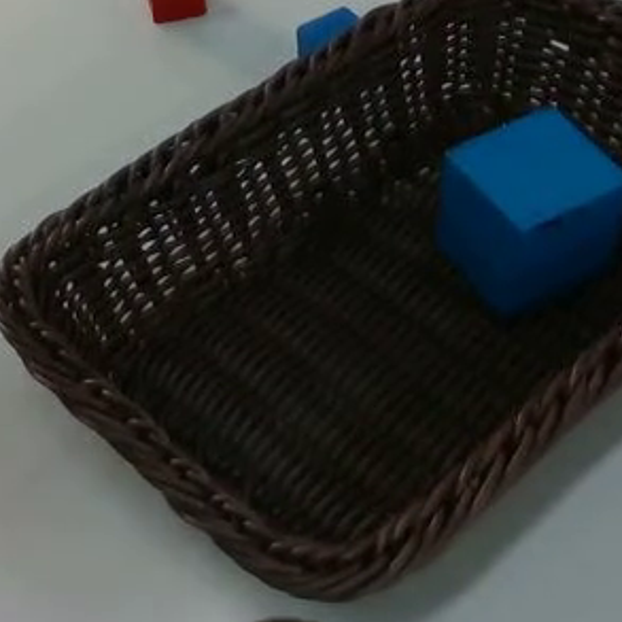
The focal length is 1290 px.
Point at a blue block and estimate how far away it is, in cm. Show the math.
Location: (533, 200)
Opposite edges: (444, 252), (617, 166)
Apparent span = √((617 - 444)² + (252 - 166)²) = 193 px
Actual span ≈ 7.4 cm
Depth = focal length × actual span / apparent span = 1290 × 7.4 / 193 = 49.5 cm
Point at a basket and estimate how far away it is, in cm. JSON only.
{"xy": [247, 311], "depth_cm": 52.7}
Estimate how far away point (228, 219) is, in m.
0.522
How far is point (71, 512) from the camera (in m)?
0.479
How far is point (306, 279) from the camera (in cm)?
53.7
